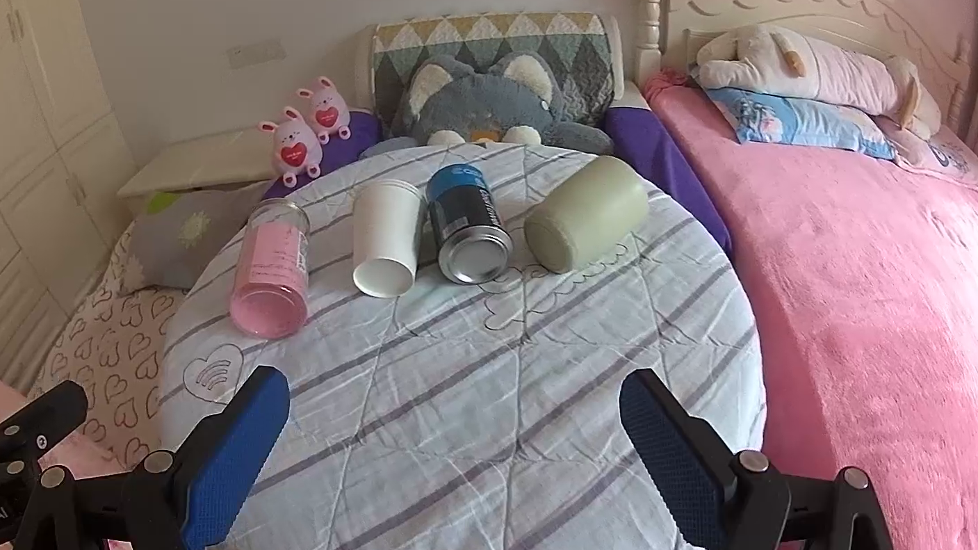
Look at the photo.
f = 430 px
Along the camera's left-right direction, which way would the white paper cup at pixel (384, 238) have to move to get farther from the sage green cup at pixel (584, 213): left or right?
Left.
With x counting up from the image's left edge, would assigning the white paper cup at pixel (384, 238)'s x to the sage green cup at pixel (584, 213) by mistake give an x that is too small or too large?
Too small.
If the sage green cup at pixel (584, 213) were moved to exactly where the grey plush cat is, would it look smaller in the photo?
Yes.
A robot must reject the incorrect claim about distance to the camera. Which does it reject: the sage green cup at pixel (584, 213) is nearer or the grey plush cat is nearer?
The grey plush cat is nearer.
